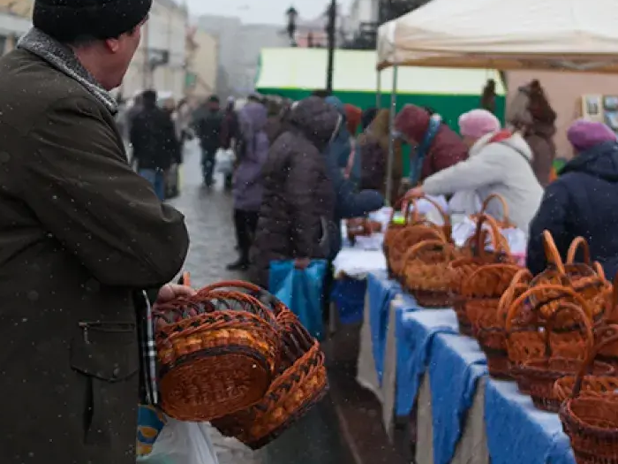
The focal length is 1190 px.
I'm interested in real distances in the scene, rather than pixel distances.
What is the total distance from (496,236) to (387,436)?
1625 mm

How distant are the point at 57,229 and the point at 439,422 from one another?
2.80 metres

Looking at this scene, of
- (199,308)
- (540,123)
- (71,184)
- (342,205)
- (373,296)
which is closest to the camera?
(71,184)

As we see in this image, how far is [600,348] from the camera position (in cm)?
300

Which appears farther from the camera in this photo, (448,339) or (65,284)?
(448,339)

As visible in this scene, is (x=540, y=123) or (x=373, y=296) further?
(x=540, y=123)

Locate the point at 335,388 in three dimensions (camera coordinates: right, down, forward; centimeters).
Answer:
(18, 103, 788)

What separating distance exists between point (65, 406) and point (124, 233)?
0.35 meters

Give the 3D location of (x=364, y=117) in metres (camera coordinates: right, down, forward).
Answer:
(0.73, -1.51, 15.65)

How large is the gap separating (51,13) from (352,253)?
232 inches

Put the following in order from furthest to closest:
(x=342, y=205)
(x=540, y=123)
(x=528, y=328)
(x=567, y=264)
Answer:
(x=540, y=123), (x=342, y=205), (x=567, y=264), (x=528, y=328)

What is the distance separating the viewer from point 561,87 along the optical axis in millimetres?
20865

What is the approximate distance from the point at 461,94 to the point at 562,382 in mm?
18646

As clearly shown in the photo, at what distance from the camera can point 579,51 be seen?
7945 mm

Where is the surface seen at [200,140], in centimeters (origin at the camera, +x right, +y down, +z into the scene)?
(-225, -190, 2507)

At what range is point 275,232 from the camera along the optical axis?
8.00 meters

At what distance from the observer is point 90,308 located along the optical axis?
7.72 feet

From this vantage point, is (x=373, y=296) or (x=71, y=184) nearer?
(x=71, y=184)

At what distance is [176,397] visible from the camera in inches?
109

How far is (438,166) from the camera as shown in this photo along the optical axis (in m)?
10.2

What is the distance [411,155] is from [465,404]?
8.02 m

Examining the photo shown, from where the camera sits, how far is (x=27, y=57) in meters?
2.43

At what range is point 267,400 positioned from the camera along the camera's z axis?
9.36 ft
